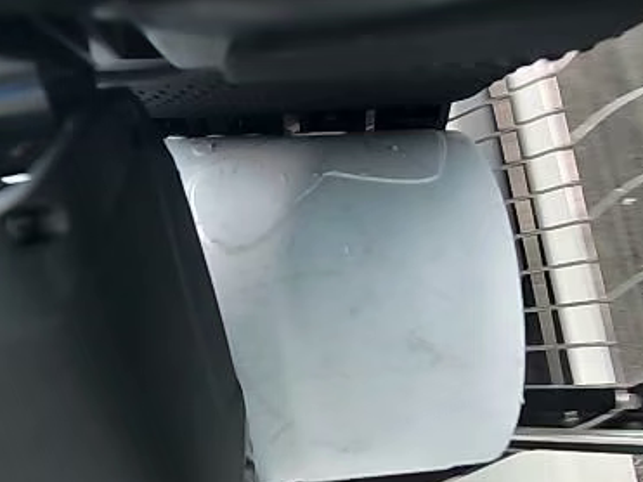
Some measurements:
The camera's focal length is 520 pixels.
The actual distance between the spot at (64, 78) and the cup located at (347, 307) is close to 58 mm.
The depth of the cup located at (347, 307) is 91 mm.
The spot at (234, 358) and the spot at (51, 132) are 51 mm apart.
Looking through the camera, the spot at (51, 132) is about 48 mm away.
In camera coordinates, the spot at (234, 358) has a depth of 88 mm.
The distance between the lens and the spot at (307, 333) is 89 mm.
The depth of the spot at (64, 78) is 48 mm.
